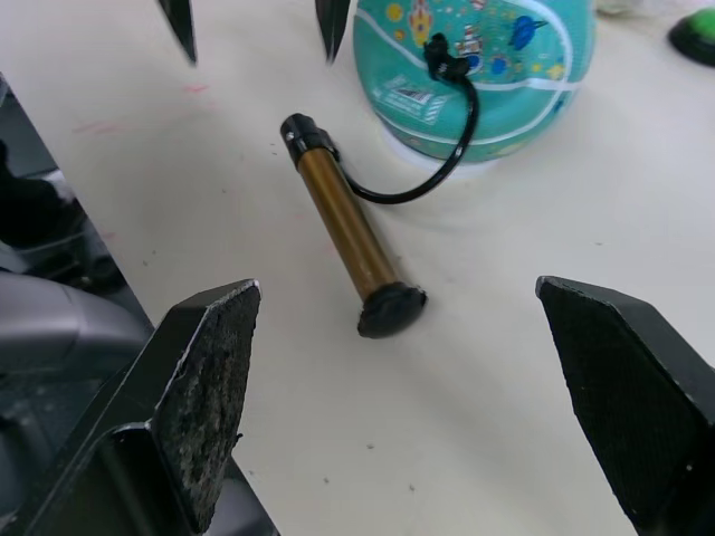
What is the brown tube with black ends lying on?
A white tabletop
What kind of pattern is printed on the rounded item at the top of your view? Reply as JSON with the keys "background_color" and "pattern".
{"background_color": "teal", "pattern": "colorful cartoon space pictures"}
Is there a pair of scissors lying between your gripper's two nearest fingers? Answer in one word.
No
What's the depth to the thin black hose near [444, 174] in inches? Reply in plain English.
Somewhere near 11.2 in.
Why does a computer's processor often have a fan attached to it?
The fan carries away heat so the processor doesn't overheat.
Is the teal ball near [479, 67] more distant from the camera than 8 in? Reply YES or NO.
YES.
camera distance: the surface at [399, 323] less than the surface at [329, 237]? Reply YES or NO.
YES.
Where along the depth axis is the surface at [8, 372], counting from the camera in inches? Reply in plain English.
Somewhere near 16.1 in.
